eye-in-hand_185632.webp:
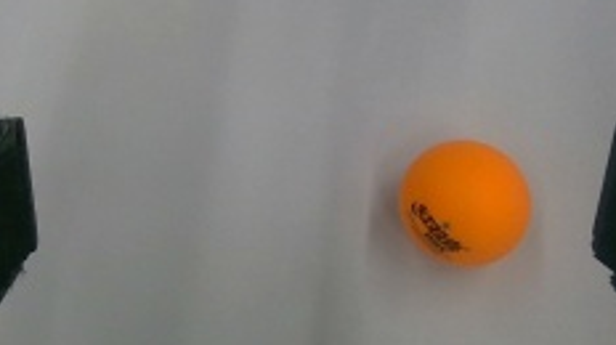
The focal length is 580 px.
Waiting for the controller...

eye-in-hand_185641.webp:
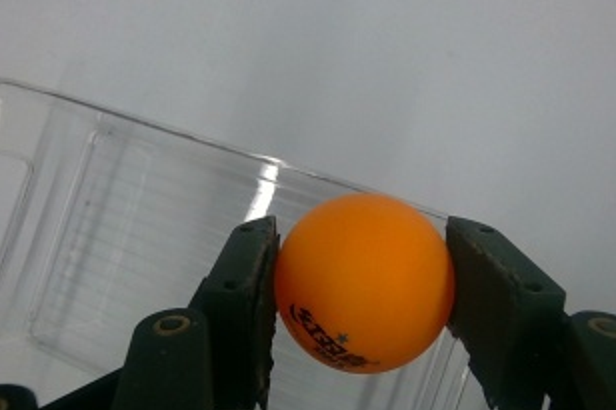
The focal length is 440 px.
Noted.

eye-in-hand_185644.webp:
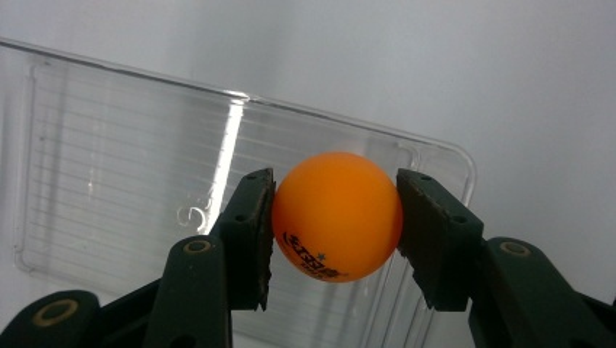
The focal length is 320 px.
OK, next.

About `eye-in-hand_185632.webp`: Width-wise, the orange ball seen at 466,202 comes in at 4.0 centimetres.
